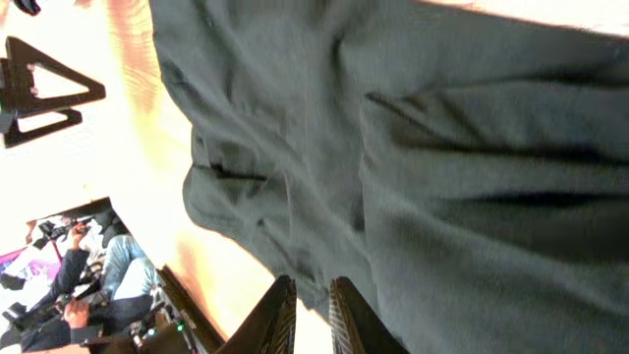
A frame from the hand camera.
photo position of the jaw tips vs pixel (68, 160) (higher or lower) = lower
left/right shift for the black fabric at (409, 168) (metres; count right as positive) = 0.039
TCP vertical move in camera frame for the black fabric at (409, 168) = up
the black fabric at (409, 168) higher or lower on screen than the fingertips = higher
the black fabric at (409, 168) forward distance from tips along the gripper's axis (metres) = 0.047
